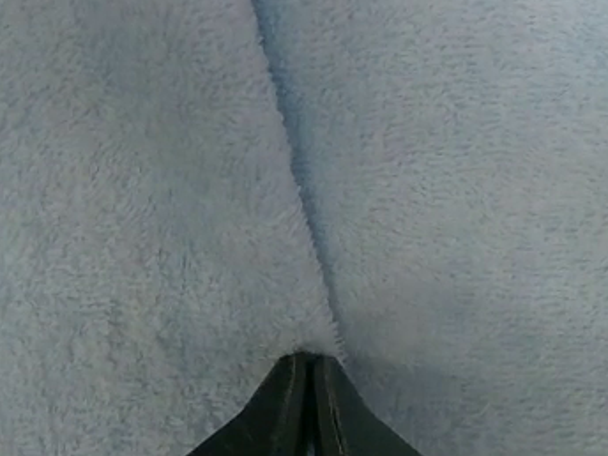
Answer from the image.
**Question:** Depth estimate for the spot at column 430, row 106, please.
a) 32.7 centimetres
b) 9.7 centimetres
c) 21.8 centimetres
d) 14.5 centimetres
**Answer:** d)

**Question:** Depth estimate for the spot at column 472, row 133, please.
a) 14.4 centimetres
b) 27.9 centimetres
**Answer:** a)

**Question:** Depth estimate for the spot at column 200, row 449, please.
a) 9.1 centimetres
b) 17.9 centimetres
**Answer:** a)

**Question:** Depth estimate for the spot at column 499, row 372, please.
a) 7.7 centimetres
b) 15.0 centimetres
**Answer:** b)

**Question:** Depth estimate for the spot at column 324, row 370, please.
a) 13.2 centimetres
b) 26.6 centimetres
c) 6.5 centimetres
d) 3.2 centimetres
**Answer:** a)

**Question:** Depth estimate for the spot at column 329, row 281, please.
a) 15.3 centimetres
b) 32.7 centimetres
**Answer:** a)

